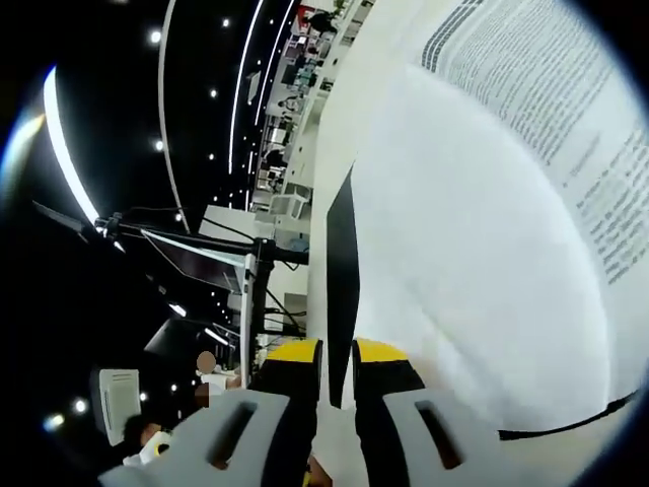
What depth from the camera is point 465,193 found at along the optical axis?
0.327 feet

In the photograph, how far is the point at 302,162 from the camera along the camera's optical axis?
240.5 cm

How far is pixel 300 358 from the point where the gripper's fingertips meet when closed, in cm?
5.3

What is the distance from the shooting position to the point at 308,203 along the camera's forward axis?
10.028ft

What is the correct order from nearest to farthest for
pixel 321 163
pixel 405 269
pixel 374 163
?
pixel 405 269 → pixel 374 163 → pixel 321 163

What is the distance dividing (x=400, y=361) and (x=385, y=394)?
21 mm

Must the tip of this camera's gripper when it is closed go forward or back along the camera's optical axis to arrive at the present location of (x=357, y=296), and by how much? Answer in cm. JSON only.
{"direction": "forward", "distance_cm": 9.9}

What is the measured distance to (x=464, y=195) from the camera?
0.100 m

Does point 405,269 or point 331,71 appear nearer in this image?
point 405,269

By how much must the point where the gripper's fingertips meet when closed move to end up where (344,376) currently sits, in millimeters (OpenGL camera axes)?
(9, -86, -89)

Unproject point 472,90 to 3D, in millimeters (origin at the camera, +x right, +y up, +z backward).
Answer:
(87, 99, -85)

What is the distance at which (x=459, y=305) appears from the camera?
0.311 ft

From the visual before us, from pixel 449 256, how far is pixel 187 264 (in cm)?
54.6

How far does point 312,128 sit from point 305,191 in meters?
0.943

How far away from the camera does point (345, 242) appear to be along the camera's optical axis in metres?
0.289

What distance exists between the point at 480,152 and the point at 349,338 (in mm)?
213

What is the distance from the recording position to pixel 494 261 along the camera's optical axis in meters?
0.078

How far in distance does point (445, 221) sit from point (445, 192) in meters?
0.019

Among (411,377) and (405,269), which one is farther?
(405,269)

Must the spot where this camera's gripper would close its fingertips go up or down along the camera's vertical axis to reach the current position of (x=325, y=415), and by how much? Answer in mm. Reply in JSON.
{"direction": "down", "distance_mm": 178}

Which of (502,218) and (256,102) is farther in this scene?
(256,102)

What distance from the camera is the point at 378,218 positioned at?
0.673 feet

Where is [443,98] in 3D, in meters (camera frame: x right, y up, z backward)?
(0.081, 0.109, -0.113)

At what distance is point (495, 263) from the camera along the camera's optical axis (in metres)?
0.077

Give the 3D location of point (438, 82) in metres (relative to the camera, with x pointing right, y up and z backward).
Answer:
(0.084, 0.132, -0.116)

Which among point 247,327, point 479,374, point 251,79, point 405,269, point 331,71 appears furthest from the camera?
point 251,79

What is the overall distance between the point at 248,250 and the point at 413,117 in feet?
1.368
